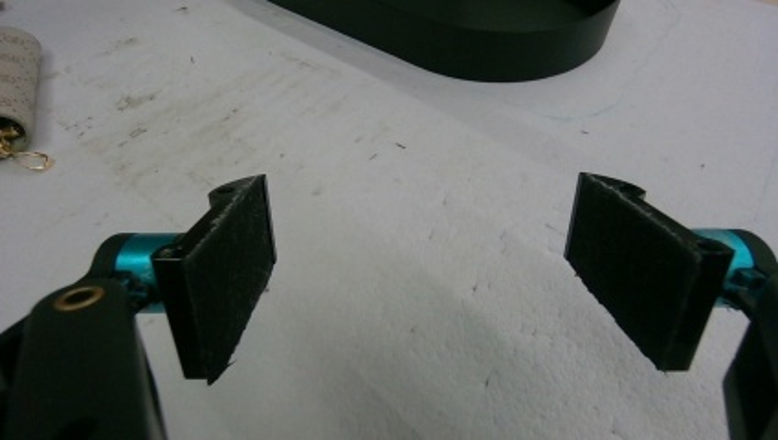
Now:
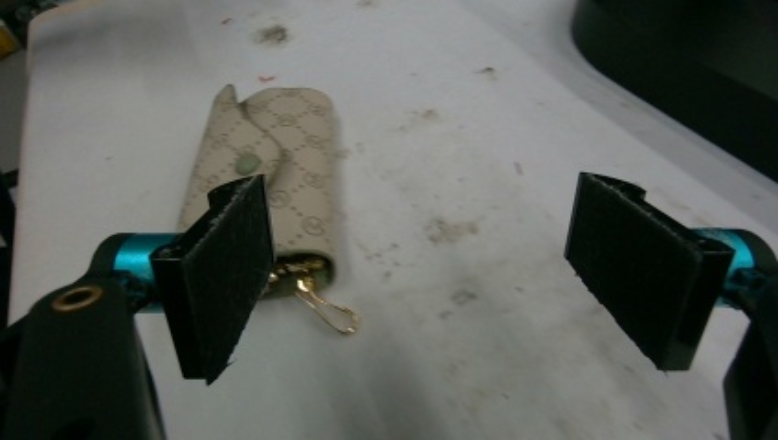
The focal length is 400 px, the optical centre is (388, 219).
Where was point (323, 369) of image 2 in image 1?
[21, 192]
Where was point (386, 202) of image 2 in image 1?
[86, 96]
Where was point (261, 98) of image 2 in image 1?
out of view
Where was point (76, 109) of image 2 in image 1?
out of view
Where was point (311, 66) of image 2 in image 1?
[27, 25]
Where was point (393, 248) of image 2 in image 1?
[88, 119]
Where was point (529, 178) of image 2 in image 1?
[198, 64]
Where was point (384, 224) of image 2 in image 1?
[82, 108]
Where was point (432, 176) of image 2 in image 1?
[126, 76]
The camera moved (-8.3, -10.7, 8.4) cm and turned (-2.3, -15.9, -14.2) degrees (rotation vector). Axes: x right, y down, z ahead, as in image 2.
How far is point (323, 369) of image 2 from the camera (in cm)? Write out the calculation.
Match in image 1: (21, 192)
Lens distortion: small
With the camera's turn undone = (21, 192) rotated by (2.3, 15.9, 14.2) degrees = (200, 120)
Parallax in y = 120 − 369 = -249 px
Pixels from centre = 120 − 219 = -99 px
Depth = (focal length × move down − pixels from centre × move ahead) / parallax = (400 × (-10.7) − (-99) × 8.4) / (-249) = (-4280 − (-831.6)) / (-249) = -3448.4 / (-249) = 13.8 cm
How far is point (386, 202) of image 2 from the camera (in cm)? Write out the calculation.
Match in image 1: (86, 96)
Lens distortion: small
With the camera's turn undone = (86, 96) rotated by (2.3, 15.9, 14.2) degrees = (264, 47)
Parallax in y = 47 − 202 = -155 px
Pixels from centre = 47 − 219 = -172 px
Depth = (focal length × move down − pixels from centre × move ahead) / parallax = (400 × (-10.7) − (-172) × 8.4) / (-155) = (-4280 − (-1444.8)) / (-155) = -2835.2 / (-155) = 18.3 cm
